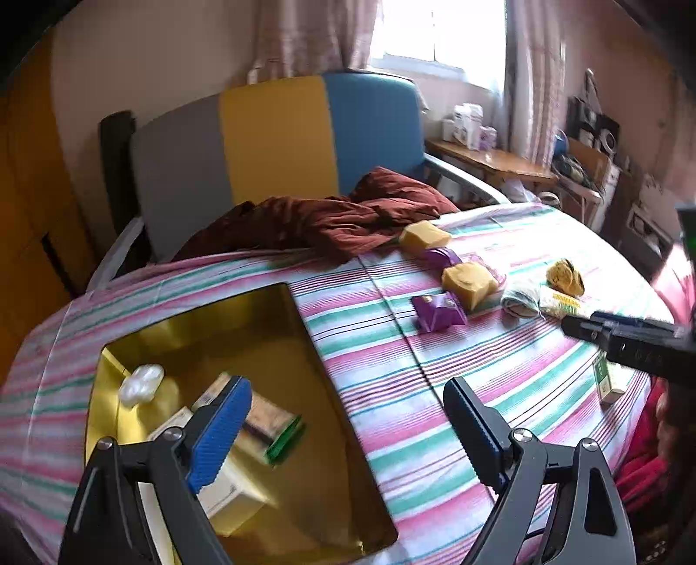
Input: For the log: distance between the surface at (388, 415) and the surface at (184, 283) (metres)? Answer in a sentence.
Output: The estimated distance from the surface at (184, 283) to the surface at (388, 415) is 0.383 metres.
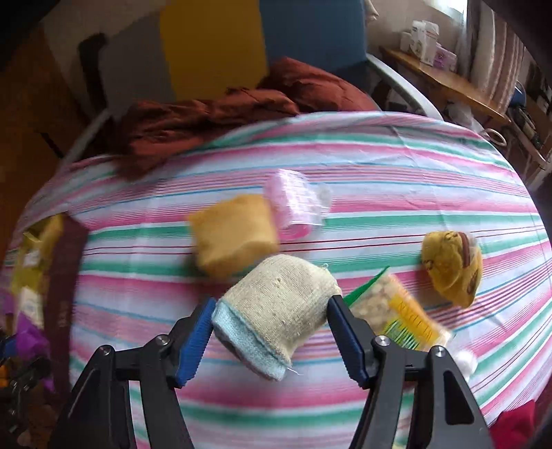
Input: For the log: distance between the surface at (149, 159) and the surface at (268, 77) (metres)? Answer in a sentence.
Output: The estimated distance from the surface at (268, 77) to the surface at (149, 159) is 0.389 metres.
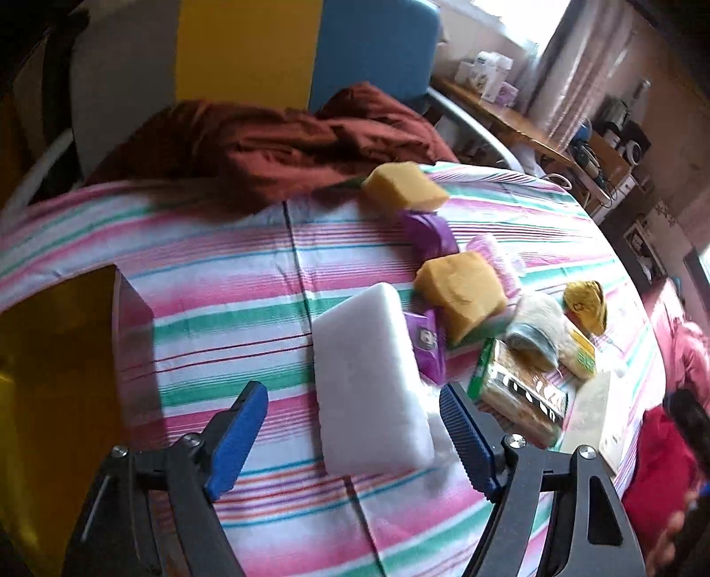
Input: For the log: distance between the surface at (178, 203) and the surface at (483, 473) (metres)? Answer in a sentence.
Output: The estimated distance from the surface at (483, 473) to the surface at (178, 203) is 0.294 metres.
